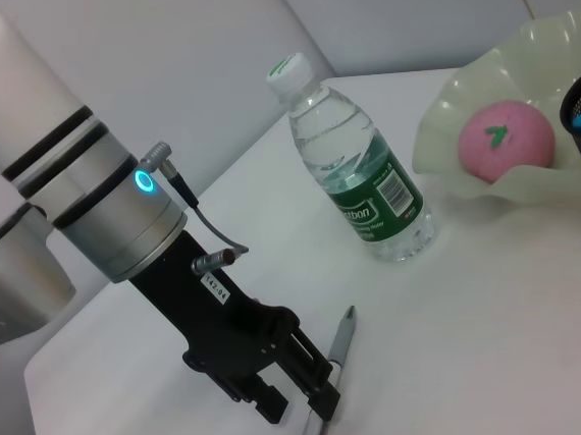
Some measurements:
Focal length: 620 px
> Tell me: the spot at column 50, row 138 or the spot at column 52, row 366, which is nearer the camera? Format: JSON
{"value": "spot at column 50, row 138"}
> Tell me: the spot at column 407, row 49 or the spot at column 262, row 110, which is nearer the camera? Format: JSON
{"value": "spot at column 407, row 49"}
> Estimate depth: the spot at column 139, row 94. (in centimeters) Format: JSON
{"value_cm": 85.0}
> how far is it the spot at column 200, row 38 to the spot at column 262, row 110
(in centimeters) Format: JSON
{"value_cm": 14.0}
